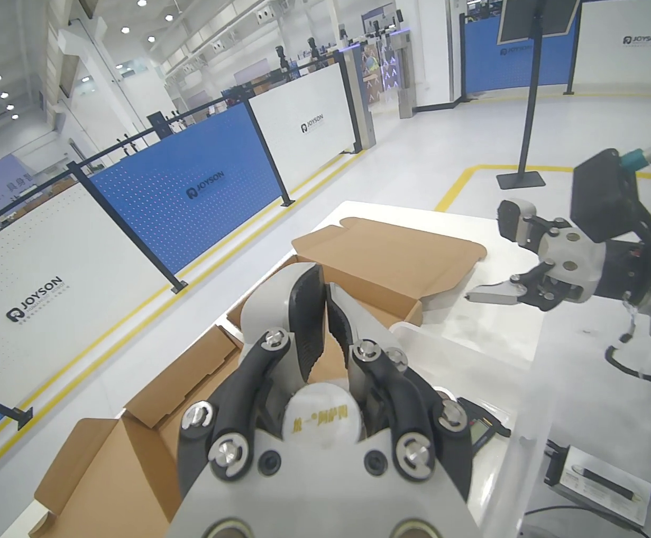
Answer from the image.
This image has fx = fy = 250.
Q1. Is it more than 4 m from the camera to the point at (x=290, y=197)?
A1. no

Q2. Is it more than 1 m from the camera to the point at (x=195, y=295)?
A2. yes

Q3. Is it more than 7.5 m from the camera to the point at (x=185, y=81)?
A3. no

